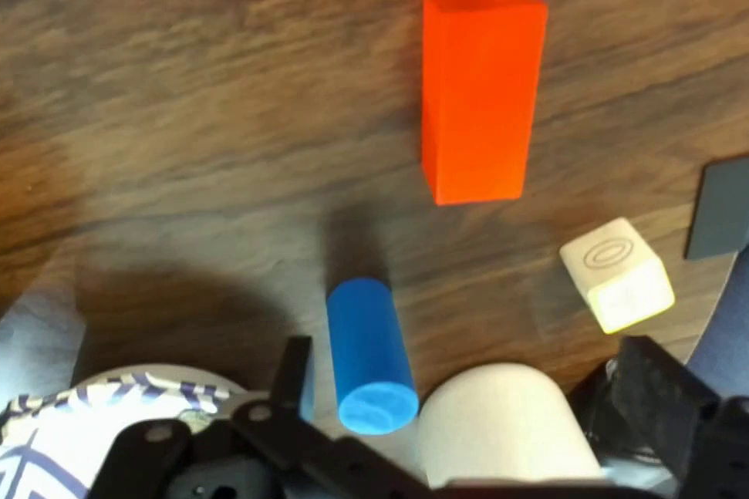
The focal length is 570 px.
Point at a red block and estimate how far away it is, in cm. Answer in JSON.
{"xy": [484, 33], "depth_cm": 15.1}
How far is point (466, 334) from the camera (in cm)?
26.8
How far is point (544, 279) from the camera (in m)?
0.251
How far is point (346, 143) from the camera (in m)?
0.200
